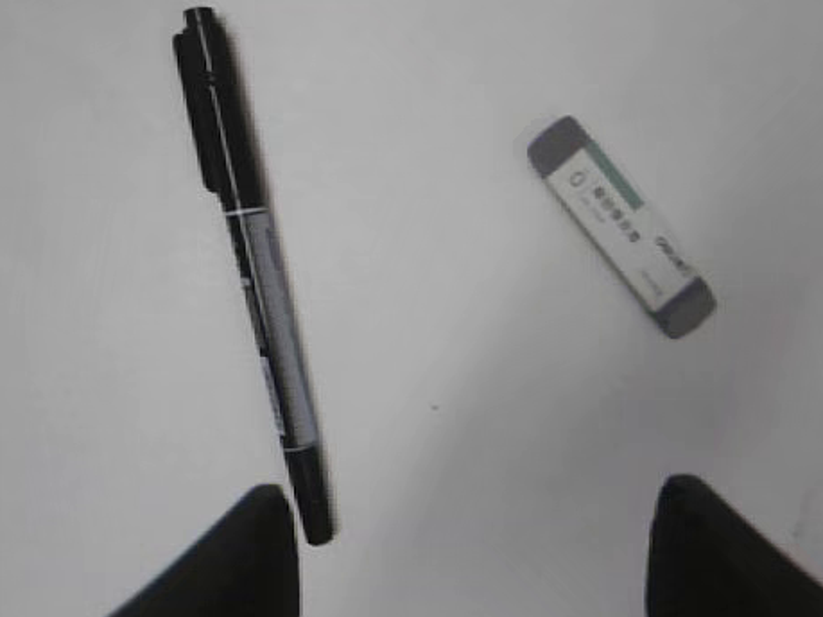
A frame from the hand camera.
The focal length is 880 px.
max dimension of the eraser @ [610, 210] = 2.5 inches
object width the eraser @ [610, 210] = 0.6 inches
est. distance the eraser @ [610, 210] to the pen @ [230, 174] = 3.7 inches
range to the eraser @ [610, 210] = 8.7 inches
